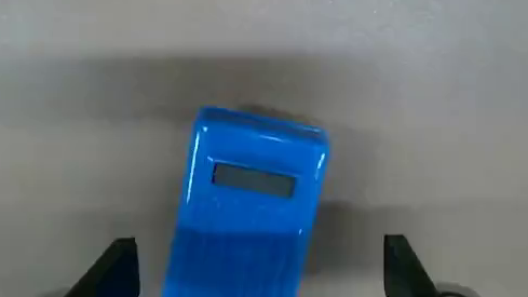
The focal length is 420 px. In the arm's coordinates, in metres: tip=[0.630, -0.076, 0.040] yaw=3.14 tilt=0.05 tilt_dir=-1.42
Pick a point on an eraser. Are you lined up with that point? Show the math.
Eraser: pixel (245, 226)
Spot straight below the gripper: (264, 239)
Error right in the picture ≈ -0.007 m
Error up in the picture ≈ 0.005 m
Picture right, in the arm's axes = (cos(yaw), sin(yaw)) = (cos(3.14), sin(3.14)) = (-1.000, 0.002)
Picture up, in the arm's axes = (-sin(yaw), cos(yaw)) = (-0.002, -1.000)
Move = error right · picture right + error up · picture up = -0.007 · (-1.000, 0.002) + 0.005 · (-0.002, -1.000) = (0.007, -0.005) m
New position = tip + move = (0.630, -0.076) + (0.007, -0.005) = (0.637, -0.081) m
Distance to move = √(0.007² + (-0.005)²) = 0.009 m
Lined up (within 0.02 m)? 0.009 < 0.02, so yes
